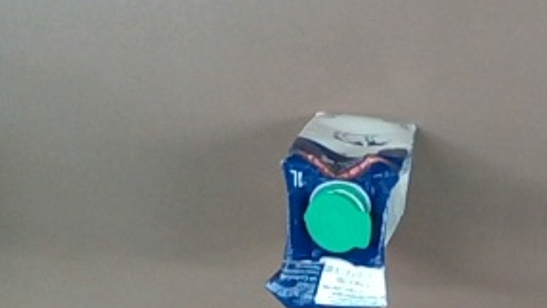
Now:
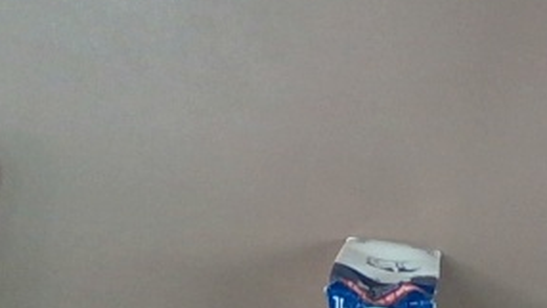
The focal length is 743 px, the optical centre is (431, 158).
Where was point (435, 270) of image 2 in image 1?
[407, 143]
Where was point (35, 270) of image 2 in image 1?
out of view
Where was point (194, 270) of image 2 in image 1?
[155, 151]
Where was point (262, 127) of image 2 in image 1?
out of view
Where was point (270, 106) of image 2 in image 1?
out of view
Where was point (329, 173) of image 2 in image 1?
[293, 43]
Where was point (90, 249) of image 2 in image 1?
[43, 132]
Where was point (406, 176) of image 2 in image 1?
[375, 45]
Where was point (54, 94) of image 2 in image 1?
out of view
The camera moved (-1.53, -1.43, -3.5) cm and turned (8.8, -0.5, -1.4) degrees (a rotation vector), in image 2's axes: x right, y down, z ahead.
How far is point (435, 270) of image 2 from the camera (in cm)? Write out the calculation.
Match in image 1: (407, 143)
Lens distortion: small
Corrected for the turn = (407, 143) rotated by (-8.8, 0.5, 1.4) degrees = (412, 257)
Disparity in x = 412 − 435 = -23 px
Pixels from centre = 412 − 431 = -19 px
Depth = (focal length × move right − pixels from centre × move ahead) / disparity = (743 × (-1.53) − (-19) × (-3.5)) / (-23) = (-1136.79 − 66.5) / (-23) = -1203.29 / (-23) = 52.3 cm
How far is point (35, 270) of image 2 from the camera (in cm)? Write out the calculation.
Match in image 1: out of view, so can't triangulate
Depth by eye ≈ 58.6 cm
